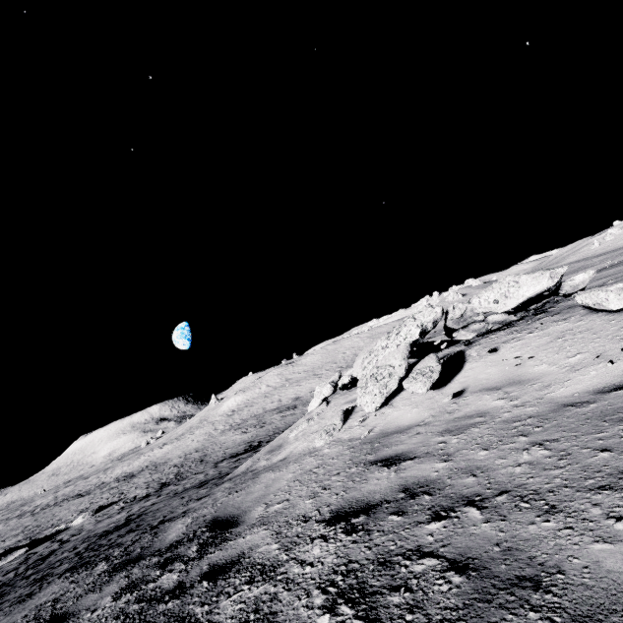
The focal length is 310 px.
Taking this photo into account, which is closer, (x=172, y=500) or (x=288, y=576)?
(x=288, y=576)

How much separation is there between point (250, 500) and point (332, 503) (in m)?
2.11

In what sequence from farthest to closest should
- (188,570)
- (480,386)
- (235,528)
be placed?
(480,386) → (235,528) → (188,570)

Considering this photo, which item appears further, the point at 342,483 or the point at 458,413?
the point at 458,413

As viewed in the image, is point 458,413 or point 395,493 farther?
point 458,413

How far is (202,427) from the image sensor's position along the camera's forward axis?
227 feet

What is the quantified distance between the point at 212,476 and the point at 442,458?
1597cm

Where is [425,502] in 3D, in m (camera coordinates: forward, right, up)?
(2.39, 0.87, -1.46)

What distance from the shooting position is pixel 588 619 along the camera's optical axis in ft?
3.76

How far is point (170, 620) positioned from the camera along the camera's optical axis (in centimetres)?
243

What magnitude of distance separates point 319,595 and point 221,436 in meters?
53.2

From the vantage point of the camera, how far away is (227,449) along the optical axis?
3539cm

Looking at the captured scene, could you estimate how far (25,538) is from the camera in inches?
1326

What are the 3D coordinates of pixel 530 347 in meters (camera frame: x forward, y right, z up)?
(5.02, 3.49, -0.60)

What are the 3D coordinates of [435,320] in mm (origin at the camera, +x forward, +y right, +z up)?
(7004, 2756, -220)

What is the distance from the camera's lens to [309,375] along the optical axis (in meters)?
66.9

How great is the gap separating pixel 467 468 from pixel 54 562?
1324cm

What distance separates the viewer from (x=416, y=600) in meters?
1.53

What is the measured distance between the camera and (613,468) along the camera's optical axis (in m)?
1.89

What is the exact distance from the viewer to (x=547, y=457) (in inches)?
91.3

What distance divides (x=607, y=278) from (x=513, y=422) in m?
52.8

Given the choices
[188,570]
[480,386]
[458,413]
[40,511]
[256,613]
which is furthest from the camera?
[40,511]

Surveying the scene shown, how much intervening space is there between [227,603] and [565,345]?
4.97 m
